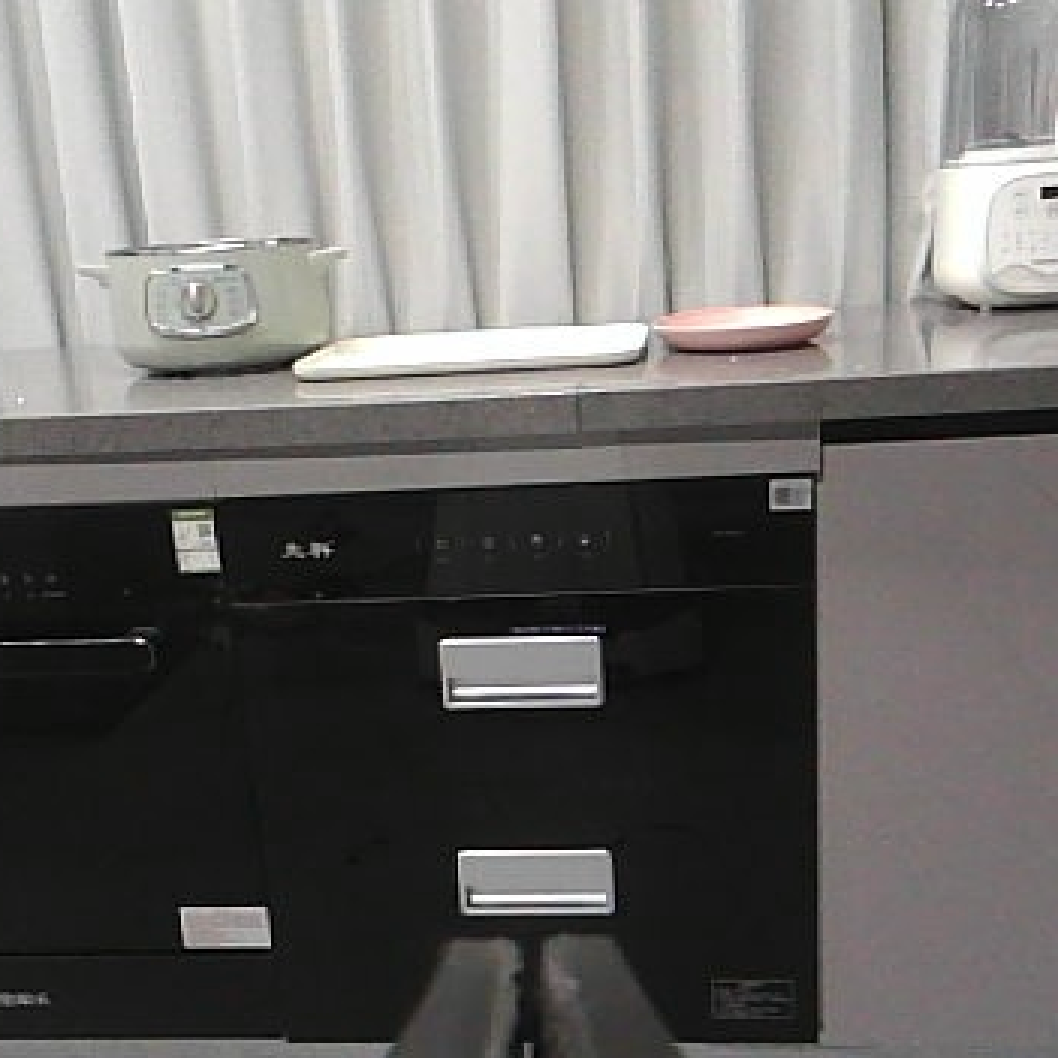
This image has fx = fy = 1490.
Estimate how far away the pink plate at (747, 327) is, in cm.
156.2
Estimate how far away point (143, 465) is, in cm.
147.5
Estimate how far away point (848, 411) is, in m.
1.374
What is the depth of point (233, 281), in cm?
162.4
